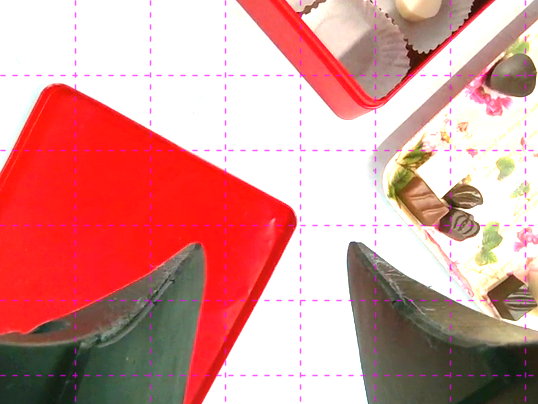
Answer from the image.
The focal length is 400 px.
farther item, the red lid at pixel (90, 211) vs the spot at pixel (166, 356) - The red lid at pixel (90, 211).
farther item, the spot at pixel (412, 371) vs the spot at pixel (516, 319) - The spot at pixel (516, 319).
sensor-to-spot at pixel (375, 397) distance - 104 millimetres.
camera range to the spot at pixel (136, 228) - 292 millimetres.
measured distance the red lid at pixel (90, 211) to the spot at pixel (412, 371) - 268 millimetres.
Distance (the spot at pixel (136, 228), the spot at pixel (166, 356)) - 209 millimetres.
